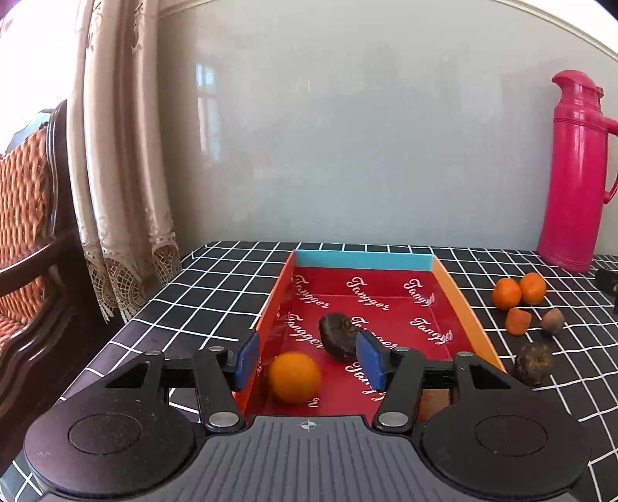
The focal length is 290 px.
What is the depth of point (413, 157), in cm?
47.0
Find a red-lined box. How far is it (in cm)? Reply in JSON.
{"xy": [363, 260], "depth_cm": 33.0}
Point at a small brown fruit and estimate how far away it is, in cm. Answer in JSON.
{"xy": [552, 320], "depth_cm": 23.4}
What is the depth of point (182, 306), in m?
0.337
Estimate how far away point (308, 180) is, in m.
0.519
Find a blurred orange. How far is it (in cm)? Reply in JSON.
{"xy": [295, 377], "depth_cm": 18.7}
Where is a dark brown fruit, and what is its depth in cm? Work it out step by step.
Location: (340, 340)
Opposite edges: (334, 358), (342, 313)
Size in the image = √((342 - 334)² + (358 - 313)²) = 46 px
True size ≈ 4.0 cm
Depth = focal length × true size / size in the image = 290 × 4.0 / 46 = 25.2 cm
